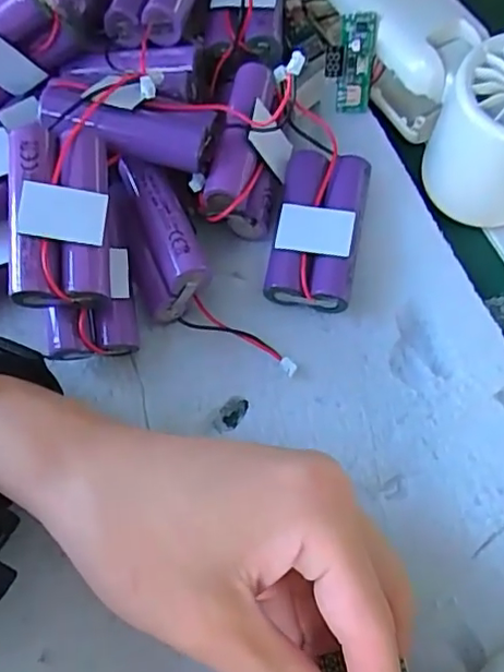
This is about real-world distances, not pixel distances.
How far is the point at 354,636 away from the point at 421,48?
0.24 metres

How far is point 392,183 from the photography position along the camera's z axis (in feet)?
0.93

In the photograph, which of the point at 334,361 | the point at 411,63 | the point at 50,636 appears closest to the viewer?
the point at 50,636

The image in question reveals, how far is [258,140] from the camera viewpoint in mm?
263

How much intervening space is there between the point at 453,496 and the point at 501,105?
0.15 metres

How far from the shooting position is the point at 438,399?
9.59 inches

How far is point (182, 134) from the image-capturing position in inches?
9.80

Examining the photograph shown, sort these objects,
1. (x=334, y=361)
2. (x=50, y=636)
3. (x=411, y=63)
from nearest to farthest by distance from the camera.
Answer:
(x=50, y=636) → (x=334, y=361) → (x=411, y=63)

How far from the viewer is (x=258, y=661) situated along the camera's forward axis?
0.493 feet

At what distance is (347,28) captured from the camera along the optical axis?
11.52 inches

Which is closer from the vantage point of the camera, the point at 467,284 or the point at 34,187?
the point at 34,187

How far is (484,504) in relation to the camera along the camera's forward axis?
8.75 inches

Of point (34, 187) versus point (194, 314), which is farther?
point (194, 314)

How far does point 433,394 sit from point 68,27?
8.71 inches

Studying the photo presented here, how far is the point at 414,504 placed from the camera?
0.23m

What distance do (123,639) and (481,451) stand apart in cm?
15.3

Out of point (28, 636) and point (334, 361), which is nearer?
point (28, 636)

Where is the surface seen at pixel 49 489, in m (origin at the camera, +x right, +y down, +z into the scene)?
(-0.058, 0.045, 0.168)

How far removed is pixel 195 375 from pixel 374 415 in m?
0.08

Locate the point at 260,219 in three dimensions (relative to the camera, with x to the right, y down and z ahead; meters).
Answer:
(0.004, -0.047, 0.273)

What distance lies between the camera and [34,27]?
0.27 metres

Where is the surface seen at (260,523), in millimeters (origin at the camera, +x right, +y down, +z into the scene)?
(2, 49, 152)

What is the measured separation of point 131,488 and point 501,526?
0.461 feet
